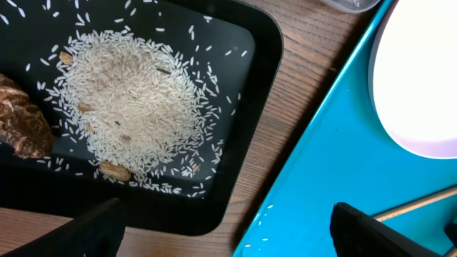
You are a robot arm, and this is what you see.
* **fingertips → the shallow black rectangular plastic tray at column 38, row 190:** 193 mm.
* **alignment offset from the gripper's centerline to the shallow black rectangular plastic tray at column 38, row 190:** Left by 163 mm and down by 62 mm.
